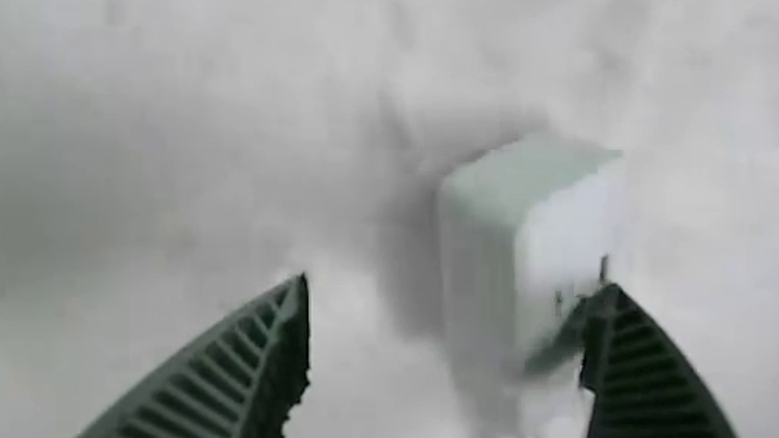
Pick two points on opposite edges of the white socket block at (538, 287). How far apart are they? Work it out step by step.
Physical size ≈ 2.6 cm
Edges: (445, 287), (597, 287)
Size in pixels = 597 − 445 = 152 px
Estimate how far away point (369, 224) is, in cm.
12.5
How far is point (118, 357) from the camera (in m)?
0.139
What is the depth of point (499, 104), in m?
0.114
